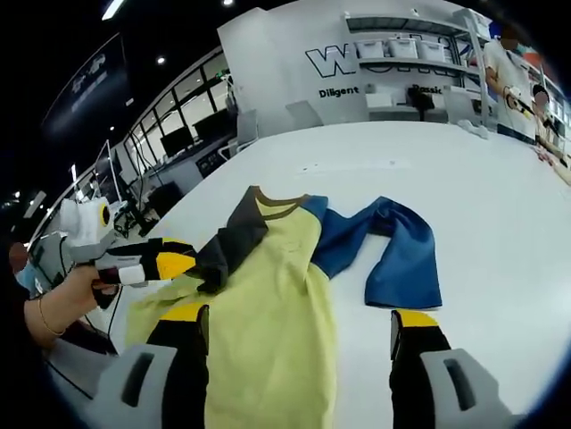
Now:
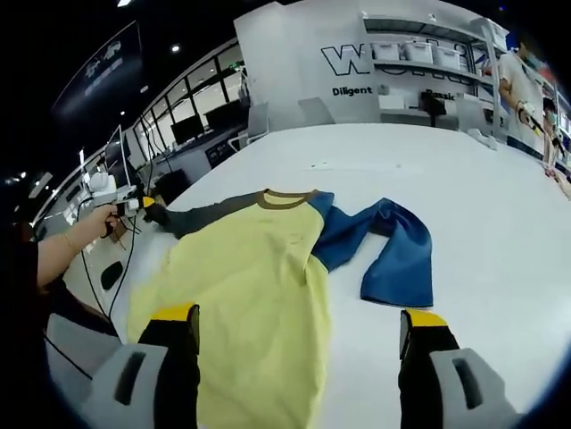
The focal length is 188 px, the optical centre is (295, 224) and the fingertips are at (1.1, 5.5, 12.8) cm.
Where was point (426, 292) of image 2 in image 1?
[433, 292]
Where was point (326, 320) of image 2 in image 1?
[331, 330]
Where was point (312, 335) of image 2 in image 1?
[318, 346]
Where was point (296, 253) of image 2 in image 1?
[295, 261]
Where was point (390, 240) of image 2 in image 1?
[391, 240]
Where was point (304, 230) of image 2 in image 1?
[302, 236]
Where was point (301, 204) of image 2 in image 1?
[294, 210]
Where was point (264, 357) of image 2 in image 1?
[269, 372]
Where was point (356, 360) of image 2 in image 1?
[366, 369]
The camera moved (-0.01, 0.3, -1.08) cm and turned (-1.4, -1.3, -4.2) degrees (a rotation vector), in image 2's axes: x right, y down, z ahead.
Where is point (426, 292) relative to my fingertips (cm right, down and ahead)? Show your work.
Same point in image 1: (433, 292)
Lens distortion: too large to triangulate
Estimated depth ~ 16.9 cm
Right of the camera ~ 15.1 cm
Down from the camera ~ 7.9 cm
From the fingertips = (right, down, depth) - fingertips = (15.1, 7.9, 16.9) - (1.1, 5.5, 12.8) = (14.0, 2.4, 4.1) cm
Between the fingers? no
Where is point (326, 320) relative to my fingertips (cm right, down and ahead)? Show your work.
Same point in image 1: (331, 330)
Lens distortion: too large to triangulate
Estimated depth ~ 17.6 cm
Right of the camera ~ 3.1 cm
Down from the camera ~ 10.0 cm
From the fingertips = (right, down, depth) - fingertips = (3.1, 10.0, 17.6) - (1.1, 5.5, 12.8) = (2.0, 4.5, 4.8) cm
Between the fingers? no
